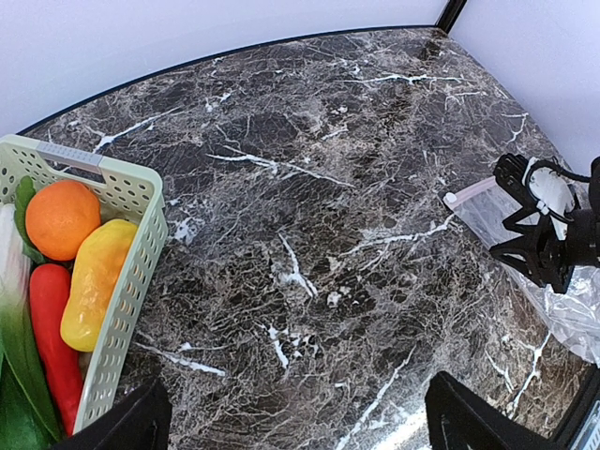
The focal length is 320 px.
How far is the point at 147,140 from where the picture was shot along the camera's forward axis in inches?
13.51

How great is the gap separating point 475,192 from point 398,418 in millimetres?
307

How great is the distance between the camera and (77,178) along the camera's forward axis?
0.253 m

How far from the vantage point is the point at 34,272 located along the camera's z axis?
0.723 feet

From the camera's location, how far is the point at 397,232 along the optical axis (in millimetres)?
346

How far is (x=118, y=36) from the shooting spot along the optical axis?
0.332 m

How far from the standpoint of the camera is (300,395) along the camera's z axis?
0.257 metres

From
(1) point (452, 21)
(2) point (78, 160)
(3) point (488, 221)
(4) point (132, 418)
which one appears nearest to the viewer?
(4) point (132, 418)

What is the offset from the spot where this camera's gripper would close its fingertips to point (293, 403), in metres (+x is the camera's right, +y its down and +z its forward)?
(-0.001, 0.101, 0.161)

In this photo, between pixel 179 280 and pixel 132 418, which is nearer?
pixel 132 418

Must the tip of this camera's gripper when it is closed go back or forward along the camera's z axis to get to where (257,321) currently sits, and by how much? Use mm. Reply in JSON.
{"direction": "forward", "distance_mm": 188}

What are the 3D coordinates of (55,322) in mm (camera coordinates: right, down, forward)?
(-195, 78, 208)

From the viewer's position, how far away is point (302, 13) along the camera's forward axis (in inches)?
18.27

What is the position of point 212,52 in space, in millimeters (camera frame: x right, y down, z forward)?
(-125, -272, 444)

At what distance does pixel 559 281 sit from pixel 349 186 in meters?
0.255

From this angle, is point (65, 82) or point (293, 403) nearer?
point (293, 403)

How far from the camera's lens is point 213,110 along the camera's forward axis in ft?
1.237

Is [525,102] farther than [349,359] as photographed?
Yes

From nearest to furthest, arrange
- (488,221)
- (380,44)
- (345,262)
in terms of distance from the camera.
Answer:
1. (345,262)
2. (488,221)
3. (380,44)

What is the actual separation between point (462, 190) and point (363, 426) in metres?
0.314

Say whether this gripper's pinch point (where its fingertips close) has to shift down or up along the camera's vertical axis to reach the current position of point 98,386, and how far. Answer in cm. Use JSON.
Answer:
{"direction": "down", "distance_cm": 6.3}

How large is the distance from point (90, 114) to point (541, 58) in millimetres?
855

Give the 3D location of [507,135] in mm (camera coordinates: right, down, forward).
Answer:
(390, -165, 477)

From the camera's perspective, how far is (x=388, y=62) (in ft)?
1.618

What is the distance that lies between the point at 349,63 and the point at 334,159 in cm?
21.2

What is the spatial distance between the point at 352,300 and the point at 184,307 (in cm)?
15.8

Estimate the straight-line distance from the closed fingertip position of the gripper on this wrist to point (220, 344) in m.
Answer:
0.192
